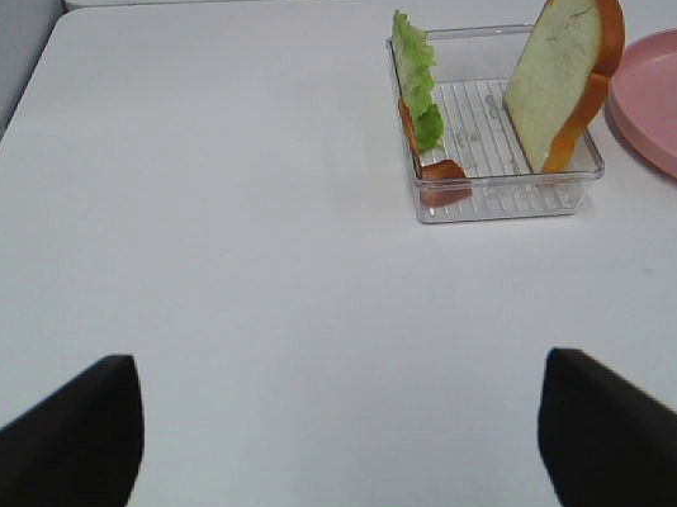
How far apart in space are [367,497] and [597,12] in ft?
1.110

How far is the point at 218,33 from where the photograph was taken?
25.40 inches

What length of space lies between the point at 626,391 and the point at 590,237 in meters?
0.389

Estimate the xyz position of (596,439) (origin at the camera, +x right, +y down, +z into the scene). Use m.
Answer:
(0.040, 0.029, 0.100)

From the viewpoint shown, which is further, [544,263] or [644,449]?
[544,263]

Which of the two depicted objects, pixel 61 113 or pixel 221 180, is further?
pixel 61 113

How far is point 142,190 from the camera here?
0.503 metres

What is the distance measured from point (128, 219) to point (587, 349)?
0.341m

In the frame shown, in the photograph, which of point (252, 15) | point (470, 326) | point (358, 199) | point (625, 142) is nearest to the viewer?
point (470, 326)

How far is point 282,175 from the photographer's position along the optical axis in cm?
51.1

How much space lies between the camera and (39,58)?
651 millimetres

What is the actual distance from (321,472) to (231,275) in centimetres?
15.4

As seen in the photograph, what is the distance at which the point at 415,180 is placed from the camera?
443mm

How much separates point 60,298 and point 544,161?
36.6 centimetres

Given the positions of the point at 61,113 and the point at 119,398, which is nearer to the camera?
the point at 119,398

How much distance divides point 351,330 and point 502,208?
5.88 inches

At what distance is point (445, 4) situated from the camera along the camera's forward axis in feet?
2.199

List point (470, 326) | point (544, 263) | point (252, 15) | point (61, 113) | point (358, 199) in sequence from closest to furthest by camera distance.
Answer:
point (470, 326) → point (544, 263) → point (358, 199) → point (61, 113) → point (252, 15)

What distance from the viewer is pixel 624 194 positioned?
1.600ft

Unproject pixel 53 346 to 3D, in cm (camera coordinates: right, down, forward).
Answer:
(-18.5, 6.0, 41.3)

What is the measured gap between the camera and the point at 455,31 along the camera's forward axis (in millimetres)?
547

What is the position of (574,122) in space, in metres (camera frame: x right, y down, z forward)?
(0.169, -0.094, 0.446)

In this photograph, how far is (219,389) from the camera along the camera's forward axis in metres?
0.391
